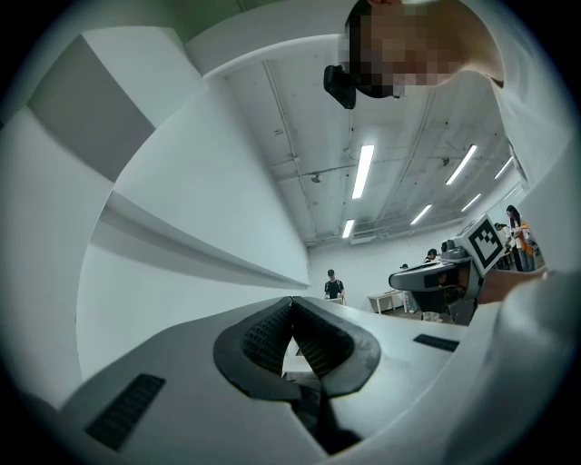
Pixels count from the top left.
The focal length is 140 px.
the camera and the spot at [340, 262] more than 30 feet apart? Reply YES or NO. NO
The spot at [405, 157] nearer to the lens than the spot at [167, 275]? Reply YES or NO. NO
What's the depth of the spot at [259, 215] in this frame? The depth is 4.5 feet.
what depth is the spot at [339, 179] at Roughly 8.9 feet from the viewpoint.
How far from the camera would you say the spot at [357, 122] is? It's about 5.6 feet away.
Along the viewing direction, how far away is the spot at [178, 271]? Approximately 1.9 feet.
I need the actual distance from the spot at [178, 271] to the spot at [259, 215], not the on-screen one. Around 3.0 feet, point to point.
